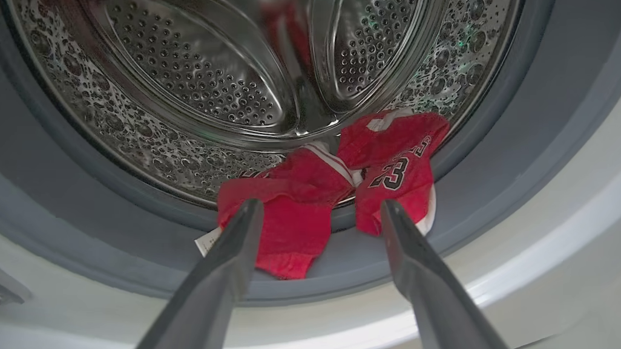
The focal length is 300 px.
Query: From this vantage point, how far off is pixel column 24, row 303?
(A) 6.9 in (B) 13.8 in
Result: (A) 6.9 in
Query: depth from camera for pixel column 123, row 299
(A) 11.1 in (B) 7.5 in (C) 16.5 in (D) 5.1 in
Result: (B) 7.5 in
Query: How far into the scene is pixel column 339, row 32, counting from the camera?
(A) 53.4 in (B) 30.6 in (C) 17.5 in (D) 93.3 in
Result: (C) 17.5 in
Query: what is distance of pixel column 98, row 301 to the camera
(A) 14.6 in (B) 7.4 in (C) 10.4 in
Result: (B) 7.4 in
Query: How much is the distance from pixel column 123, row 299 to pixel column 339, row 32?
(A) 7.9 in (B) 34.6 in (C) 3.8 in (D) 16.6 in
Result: (D) 16.6 in
